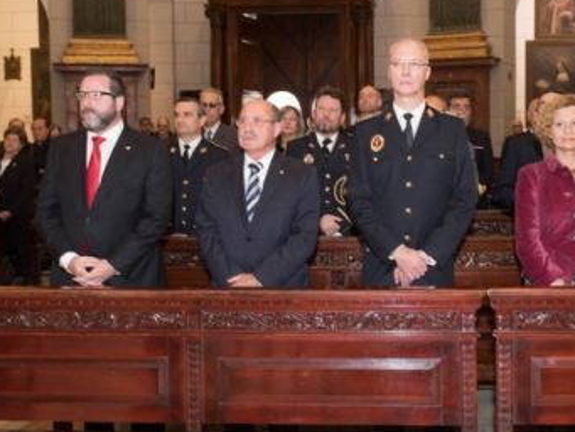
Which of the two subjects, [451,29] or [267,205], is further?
[451,29]

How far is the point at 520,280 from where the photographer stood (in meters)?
4.88

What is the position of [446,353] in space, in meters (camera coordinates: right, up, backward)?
(0.53, -0.46, -3.07)

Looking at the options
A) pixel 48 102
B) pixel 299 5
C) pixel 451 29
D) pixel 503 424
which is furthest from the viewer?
pixel 48 102

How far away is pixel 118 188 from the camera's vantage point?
381 cm

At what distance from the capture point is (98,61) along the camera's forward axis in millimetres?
10494

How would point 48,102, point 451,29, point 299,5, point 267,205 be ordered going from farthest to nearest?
1. point 48,102
2. point 299,5
3. point 451,29
4. point 267,205

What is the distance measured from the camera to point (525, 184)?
354cm

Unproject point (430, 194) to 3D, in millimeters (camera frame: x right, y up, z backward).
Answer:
(581, 85, -3687)

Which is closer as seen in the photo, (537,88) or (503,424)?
(503,424)

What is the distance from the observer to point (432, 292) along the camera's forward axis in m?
3.00

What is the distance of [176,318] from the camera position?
10.5 ft

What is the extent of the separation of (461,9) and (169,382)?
7953mm

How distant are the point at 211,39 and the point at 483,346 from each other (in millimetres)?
9811

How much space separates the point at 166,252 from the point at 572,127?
2482mm

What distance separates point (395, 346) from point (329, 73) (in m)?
11.3

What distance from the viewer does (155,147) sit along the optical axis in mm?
3887

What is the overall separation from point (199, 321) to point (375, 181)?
1.00m

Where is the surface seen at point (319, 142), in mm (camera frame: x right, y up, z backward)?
(190, 435, -5420)

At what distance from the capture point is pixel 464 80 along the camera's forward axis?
33.1 feet

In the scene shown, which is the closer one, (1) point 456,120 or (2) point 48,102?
(1) point 456,120

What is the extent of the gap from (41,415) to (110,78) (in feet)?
4.46

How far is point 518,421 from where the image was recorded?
9.91 ft
